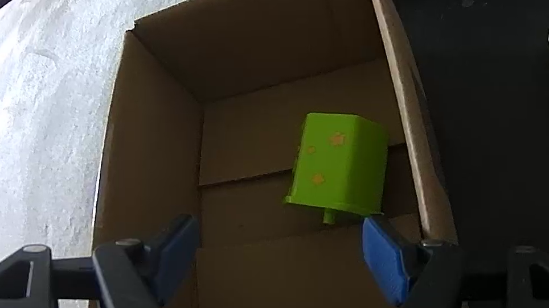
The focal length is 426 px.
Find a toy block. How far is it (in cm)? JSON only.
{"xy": [341, 164], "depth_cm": 20.0}
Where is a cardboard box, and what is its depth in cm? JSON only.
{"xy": [264, 61], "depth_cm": 27.4}
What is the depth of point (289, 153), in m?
0.267
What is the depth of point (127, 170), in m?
0.218
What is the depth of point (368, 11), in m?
0.237
